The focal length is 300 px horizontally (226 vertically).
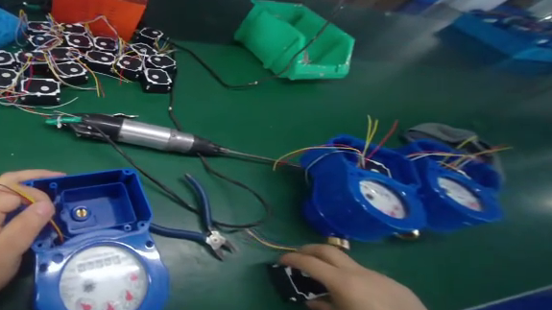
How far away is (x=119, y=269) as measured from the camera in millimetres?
200

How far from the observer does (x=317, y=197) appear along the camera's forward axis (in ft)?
1.37

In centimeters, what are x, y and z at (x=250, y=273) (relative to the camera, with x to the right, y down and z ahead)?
(-3.2, 16.2, 35.5)

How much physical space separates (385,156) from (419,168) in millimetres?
37

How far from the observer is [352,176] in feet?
1.31

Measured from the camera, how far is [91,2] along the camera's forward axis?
1.346 ft

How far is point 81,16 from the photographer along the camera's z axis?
1.410 ft

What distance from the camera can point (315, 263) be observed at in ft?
1.08

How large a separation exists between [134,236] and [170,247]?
118 millimetres

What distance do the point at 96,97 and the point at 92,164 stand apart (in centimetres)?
14.7

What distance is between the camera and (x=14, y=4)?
3.07 m

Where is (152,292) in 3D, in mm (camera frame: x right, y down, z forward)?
(-77, 118, 197)

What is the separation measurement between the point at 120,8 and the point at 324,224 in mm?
524

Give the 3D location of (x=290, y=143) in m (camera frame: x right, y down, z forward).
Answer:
(0.017, -0.025, 0.529)

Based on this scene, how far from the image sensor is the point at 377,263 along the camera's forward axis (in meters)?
0.47

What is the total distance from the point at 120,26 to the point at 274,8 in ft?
1.16

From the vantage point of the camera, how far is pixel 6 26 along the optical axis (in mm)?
322
